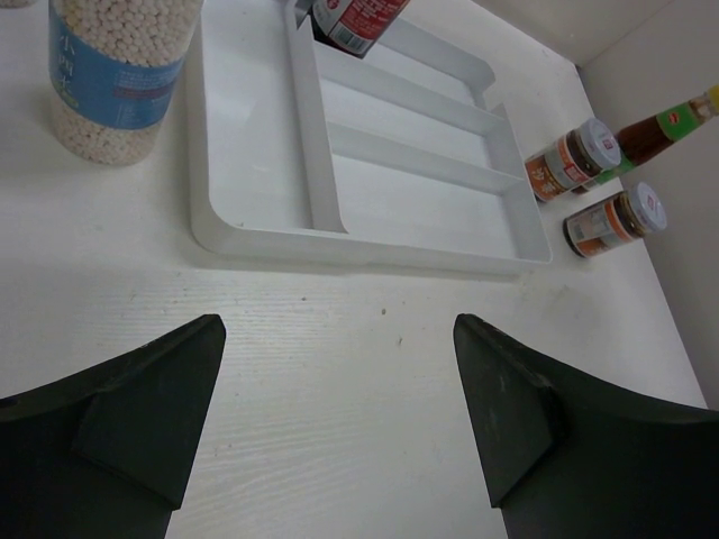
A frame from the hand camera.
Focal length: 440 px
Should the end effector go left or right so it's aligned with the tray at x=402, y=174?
Going by the photo, right.
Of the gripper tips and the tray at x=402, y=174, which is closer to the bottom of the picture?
The gripper tips are nearer the bottom of the picture than the tray at x=402, y=174.
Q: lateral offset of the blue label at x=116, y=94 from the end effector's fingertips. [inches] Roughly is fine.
Estimate: 4in to the left.
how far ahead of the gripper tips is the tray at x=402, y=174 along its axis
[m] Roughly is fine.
About 0.26m along the axis.
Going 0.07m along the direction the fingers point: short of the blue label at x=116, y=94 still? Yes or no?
yes
